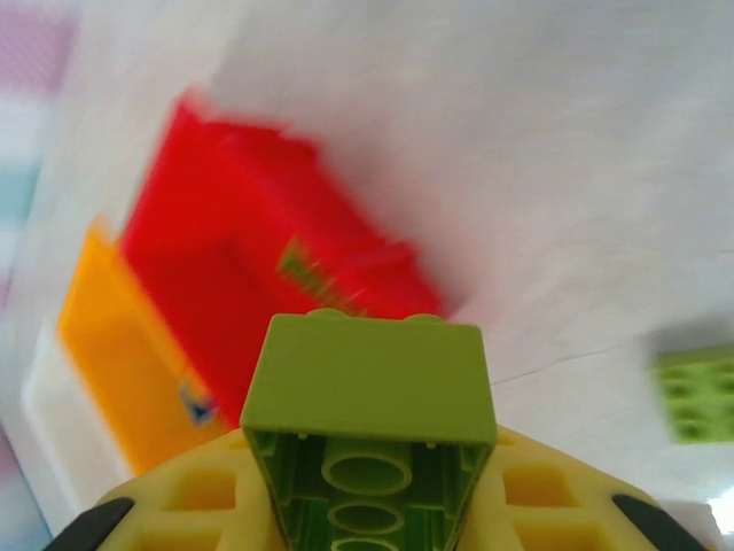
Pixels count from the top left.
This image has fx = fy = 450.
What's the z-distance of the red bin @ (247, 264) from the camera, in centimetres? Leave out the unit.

32.1

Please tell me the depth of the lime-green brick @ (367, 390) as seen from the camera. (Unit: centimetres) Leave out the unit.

6.0

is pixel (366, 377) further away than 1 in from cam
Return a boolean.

True

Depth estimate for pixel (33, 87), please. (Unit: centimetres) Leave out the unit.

43.3

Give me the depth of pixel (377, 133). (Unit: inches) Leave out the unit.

9.9

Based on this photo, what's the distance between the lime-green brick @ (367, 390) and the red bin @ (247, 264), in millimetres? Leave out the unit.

274

